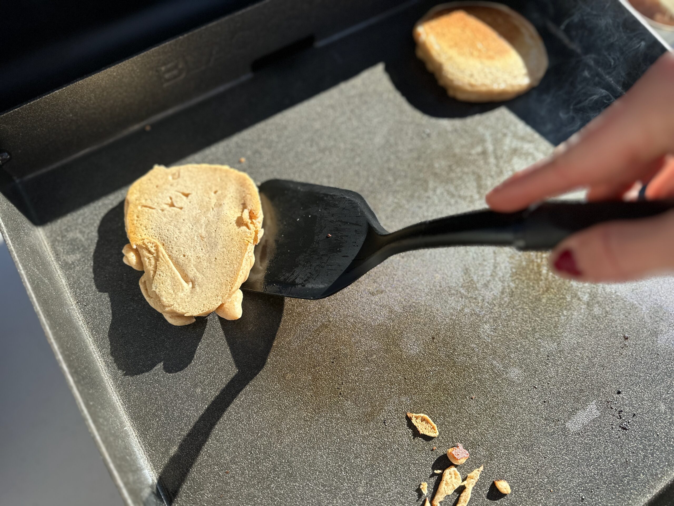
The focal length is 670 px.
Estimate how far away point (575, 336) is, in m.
0.443
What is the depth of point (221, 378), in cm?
42.3
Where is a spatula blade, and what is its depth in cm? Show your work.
Pixel: (307, 239)
Endpoints: (259, 290), (352, 191)
Span in the image = sqrt((352 - 259)^2 + (290 - 191)^2) = 136 px
Physical span ≈ 8.8 cm
Distance from the camera = focal length * physical span / span in the image = 670 * 8.8 / 136 = 43.4 cm
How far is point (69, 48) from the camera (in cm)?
46.2
